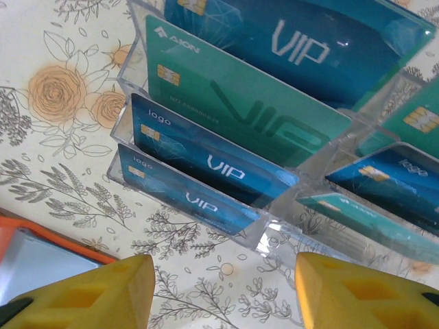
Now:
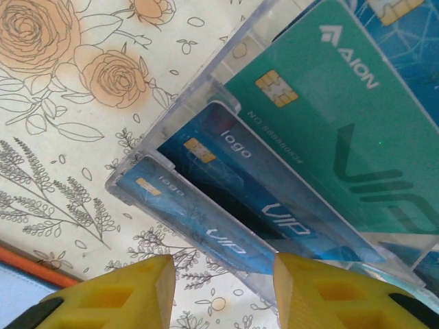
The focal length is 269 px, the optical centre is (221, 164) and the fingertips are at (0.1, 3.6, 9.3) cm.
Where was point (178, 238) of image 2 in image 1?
[180, 216]
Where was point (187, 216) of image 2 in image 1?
[169, 188]
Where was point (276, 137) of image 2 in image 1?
[193, 108]
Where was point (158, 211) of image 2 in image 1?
[155, 194]
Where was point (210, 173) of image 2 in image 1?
[166, 148]
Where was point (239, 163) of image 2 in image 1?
[171, 132]
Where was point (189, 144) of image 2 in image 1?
[143, 129]
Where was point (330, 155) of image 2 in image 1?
[223, 107]
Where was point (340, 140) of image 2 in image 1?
[218, 93]
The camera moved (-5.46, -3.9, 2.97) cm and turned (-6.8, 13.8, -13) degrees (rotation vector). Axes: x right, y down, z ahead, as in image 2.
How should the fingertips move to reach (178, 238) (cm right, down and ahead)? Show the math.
Same point in image 1: (180, 216)
Lens distortion: small
Without the rotation = (180, 216) rotated by (6.8, -13.8, 13) degrees = (103, 167)
Disparity in x = 103 - 178 = -75 px
Pixels from centre = 103 - 221 = -118 px
Depth = (focal length * move right - pixels from centre * move ahead) / disparity = (269 * (-5.46) - (-118) * 2.97) / (-75) = (-1468.74 - (-350.46)) / (-75) = -1118.28 / (-75) = 14.9 cm
Right of the camera = (x - centre x) * depth / focal length = (178 - 221) * 14.9 / 269 = -2.4 cm
Down from the camera = (y - centre y) * depth / focal length = (238 - 164) * 14.9 / 269 = 4.1 cm
From the fingertips = (right, down, depth) - fingertips = (-2.4, 4.1, 14.9) - (0.1, 3.6, 9.3) = (-2.5, 0.5, 5.6) cm
Between the fingers? no
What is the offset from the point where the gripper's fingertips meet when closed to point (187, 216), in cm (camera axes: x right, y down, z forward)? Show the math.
Same point in image 1: (169, 188)
Lens distortion: small
Without the rotation = (169, 188) rotated by (6.8, -13.8, 13) degrees = (97, 136)
Disparity in x = 97 - 187 = -90 px
Pixels from centre = 97 - 221 = -124 px
Depth = (focal length * move right - pixels from centre * move ahead) / disparity = (269 * (-5.46) - (-124) * 2.97) / (-90) = (-1468.74 - (-368.28)) / (-90) = -1100.46 / (-90) = 12.2 cm
Right of the camera = (x - centre x) * depth / focal length = (187 - 221) * 12.2 / 269 = -1.5 cm
Down from the camera = (y - centre y) * depth / focal length = (216 - 164) * 12.2 / 269 = 2.4 cm
From the fingertips = (right, down, depth) - fingertips = (-1.5, 2.4, 12.2) - (0.1, 3.6, 9.3) = (-1.6, -1.2, 2.9) cm
Between the fingers? no
